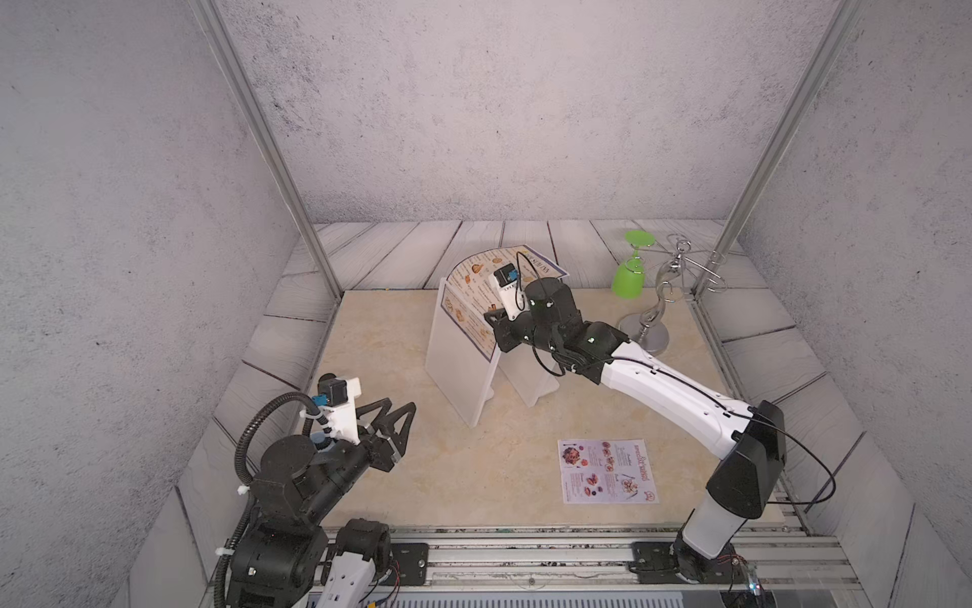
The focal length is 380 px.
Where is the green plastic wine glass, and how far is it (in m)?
(628, 276), 1.024 m
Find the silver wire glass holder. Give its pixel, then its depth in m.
(690, 270), 0.910 m
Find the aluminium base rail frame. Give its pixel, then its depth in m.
(573, 559), 0.758 m
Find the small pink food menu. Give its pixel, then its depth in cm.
(609, 470), 87.0 cm
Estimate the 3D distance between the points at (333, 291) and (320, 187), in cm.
35.8
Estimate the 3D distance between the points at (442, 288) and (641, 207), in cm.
59.6
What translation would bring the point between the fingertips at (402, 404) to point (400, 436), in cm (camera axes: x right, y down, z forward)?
0.9, 3.8, -4.7
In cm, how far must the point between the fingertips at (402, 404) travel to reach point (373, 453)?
10.5
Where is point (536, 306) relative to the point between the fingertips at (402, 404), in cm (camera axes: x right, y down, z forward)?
21.3, -15.6, -4.5
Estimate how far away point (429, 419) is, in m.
0.955
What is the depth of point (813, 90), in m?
0.803
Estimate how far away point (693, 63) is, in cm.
79.2
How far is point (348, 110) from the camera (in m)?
0.863
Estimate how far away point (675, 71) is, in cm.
80.4
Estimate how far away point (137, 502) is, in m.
0.580
